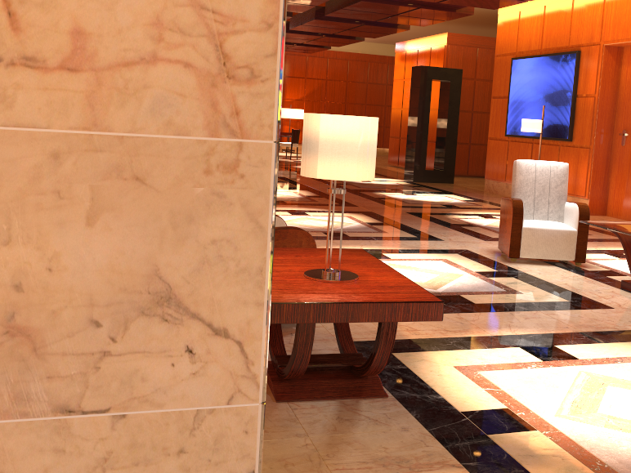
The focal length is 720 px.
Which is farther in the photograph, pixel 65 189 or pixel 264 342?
pixel 264 342

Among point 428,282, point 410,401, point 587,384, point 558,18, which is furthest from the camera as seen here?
point 558,18

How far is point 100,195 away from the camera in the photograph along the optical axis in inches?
59.2

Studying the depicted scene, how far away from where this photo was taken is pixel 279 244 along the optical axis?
4222 millimetres

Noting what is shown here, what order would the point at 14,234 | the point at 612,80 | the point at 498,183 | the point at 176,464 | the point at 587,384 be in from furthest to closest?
the point at 498,183 > the point at 612,80 > the point at 587,384 > the point at 176,464 > the point at 14,234

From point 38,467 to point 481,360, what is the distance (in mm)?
2800

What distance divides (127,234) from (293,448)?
1.54m

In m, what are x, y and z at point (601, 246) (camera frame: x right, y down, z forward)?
(3.27, 0.11, 8.16)

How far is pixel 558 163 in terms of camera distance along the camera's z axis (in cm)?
716

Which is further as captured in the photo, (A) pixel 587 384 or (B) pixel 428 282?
(B) pixel 428 282

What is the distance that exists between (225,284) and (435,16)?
1270 centimetres

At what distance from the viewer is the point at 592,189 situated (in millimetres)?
11142

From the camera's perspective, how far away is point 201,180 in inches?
61.2

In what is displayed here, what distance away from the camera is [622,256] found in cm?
758

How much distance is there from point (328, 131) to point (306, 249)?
41.0 inches

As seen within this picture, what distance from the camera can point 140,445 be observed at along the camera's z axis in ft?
5.32

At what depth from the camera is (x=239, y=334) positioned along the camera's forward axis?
5.38ft

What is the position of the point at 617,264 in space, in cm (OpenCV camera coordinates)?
(299, 28, 708)

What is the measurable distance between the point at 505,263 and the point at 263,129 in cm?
557

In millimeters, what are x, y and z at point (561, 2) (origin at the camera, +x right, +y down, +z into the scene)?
(4108, -3908, 11724)

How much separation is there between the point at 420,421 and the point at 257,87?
1.99 m

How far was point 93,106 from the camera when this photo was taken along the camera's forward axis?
147cm

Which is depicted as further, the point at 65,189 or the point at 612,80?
the point at 612,80
